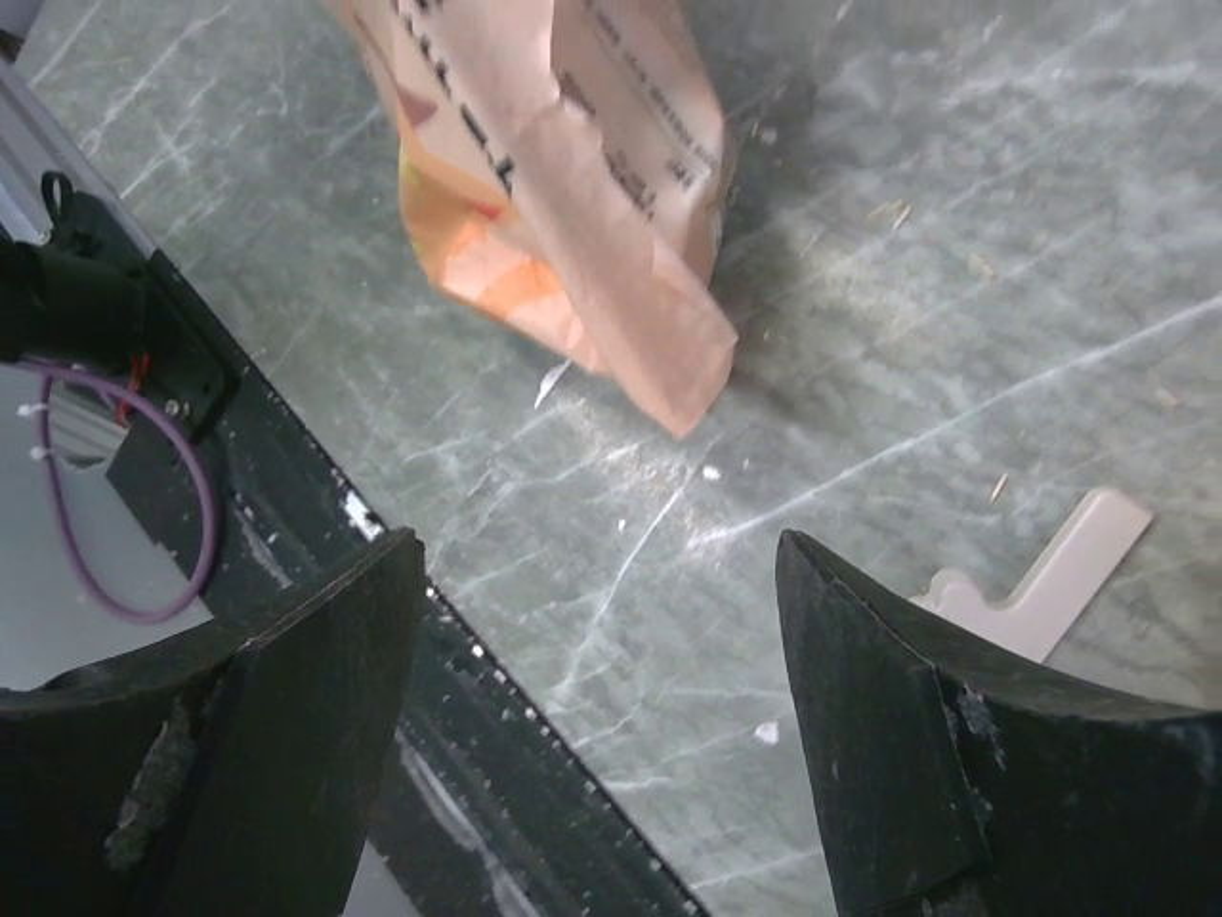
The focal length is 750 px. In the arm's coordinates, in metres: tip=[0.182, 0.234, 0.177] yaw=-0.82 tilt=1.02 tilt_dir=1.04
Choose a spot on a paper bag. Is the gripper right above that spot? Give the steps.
Paper bag: at (562, 125)
Where the gripper would land: (793, 529)
Offset right in the picture ≈ -0.037 m
Offset up in the picture ≈ 0.119 m
Picture right, in the arm's axes = (cos(yaw), sin(yaw)) = (cos(-0.82), sin(-0.82)) = (0.682, -0.731)
Picture up, in the arm's axes = (-sin(yaw), cos(yaw)) = (0.731, 0.682)
Move = offset right × picture right + offset up × picture up = -0.037 × (0.682, -0.731) + 0.119 × (0.731, 0.682) = (0.062, 0.108) m
New position = tip + move = (0.182, 0.234) + (0.062, 0.108) = (0.244, 0.342) m
Length of the move = √(0.062² + 0.108²) = 0.125 m
Lined up (within 0.02 m)? 0.125 ≥ 0.02, so no
